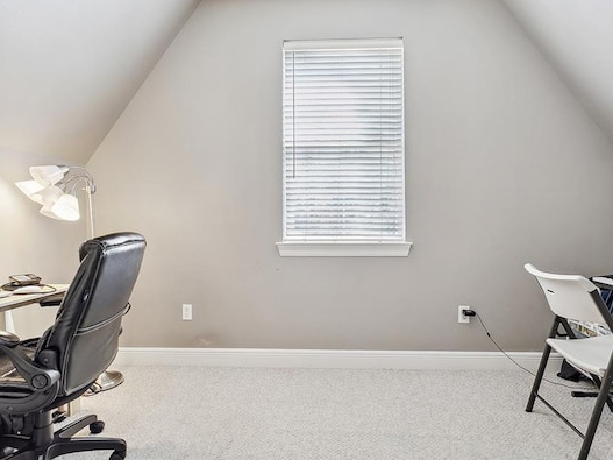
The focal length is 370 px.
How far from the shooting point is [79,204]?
2863mm

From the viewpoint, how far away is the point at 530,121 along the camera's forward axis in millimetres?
2533

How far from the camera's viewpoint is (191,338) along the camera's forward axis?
286 cm

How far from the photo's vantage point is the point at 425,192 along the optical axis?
8.65 feet

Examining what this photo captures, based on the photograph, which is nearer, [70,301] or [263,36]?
[70,301]

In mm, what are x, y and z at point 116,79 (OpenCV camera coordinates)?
(-1268, -1011, 2589)

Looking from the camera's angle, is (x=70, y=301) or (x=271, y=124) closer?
(x=70, y=301)

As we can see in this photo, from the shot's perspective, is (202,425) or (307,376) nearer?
(202,425)

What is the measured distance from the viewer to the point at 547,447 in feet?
5.68

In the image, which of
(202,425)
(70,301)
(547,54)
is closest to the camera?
(70,301)

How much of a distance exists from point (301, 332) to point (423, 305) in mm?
914

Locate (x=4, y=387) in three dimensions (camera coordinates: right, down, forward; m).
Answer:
(-1.10, 0.57, 1.44)

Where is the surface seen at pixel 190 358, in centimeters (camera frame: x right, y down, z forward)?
(-85, 95, 284)

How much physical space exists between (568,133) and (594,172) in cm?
34

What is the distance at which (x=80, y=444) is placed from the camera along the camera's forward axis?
1687 millimetres

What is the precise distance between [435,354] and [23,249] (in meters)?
2.75

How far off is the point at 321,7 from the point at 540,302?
8.63ft

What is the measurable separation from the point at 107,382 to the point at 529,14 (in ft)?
12.0

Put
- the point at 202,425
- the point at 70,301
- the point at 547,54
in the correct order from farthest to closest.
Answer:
the point at 547,54
the point at 202,425
the point at 70,301

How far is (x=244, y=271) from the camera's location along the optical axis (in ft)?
9.19

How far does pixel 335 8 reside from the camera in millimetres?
2657

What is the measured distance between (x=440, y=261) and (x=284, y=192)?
1235mm

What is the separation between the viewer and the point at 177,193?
2.84 meters
